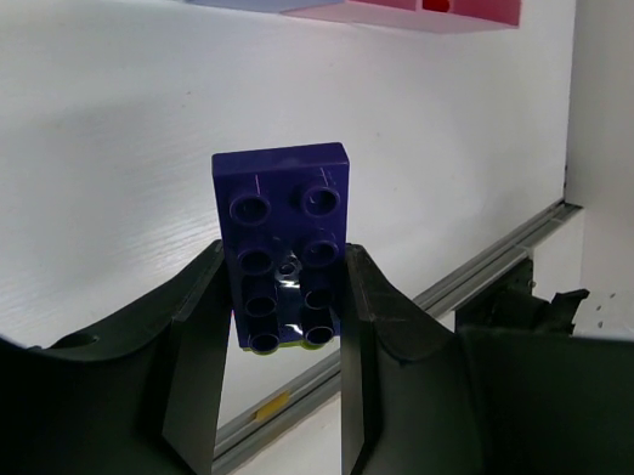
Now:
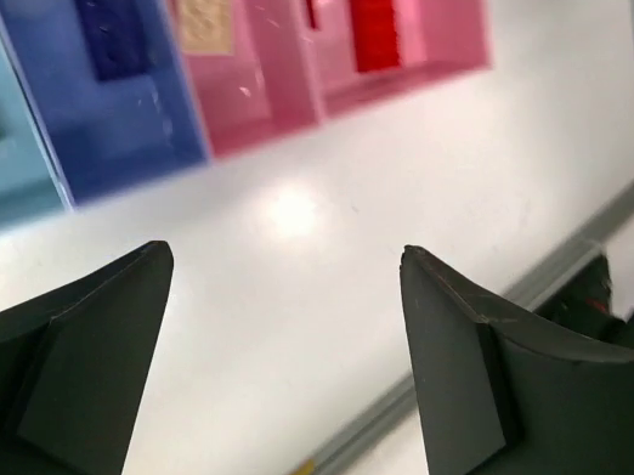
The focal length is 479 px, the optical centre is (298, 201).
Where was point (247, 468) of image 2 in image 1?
[239, 374]
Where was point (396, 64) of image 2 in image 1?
[445, 10]
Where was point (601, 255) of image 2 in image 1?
[529, 259]
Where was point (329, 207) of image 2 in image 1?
[365, 123]
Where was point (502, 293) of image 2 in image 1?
[461, 266]
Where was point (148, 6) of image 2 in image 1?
out of view
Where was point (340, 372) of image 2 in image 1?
hidden
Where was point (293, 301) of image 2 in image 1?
hidden
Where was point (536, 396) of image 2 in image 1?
on the gripper
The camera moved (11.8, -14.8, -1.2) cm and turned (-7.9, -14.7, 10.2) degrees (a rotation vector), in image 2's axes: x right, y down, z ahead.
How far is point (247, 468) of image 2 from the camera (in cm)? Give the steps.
In image 1: (239, 374)
Lens distortion: small
Without the rotation = (239, 374) rotated by (7.9, 14.7, -10.2) degrees = (387, 300)
Parallax in y = 300 - 468 = -168 px
Pixels from centre = 300 - 201 = 99 px
Depth = (focal length * move down - pixels from centre * move ahead) / parallax = (479 * (-14.8) - 99 * (-1.2)) / (-168) = (-7089.2 - (-118.8)) / (-168) = -6970.4 / (-168) = 41.5 cm
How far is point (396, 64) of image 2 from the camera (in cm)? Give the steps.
In image 1: (445, 10)
Lens distortion: small
Without the rotation = (445, 10) rotated by (7.9, 14.7, -10.2) degrees = (560, -141)
Parallax in y = -141 - 64 = -205 px
Pixels from centre = -141 - 201 = -342 px
Depth = (focal length * move down - pixels from centre * move ahead) / parallax = (479 * (-14.8) - (-342) * (-1.2)) / (-205) = (-7089.2 - 410.4) / (-205) = -7499.6 / (-205) = 36.6 cm
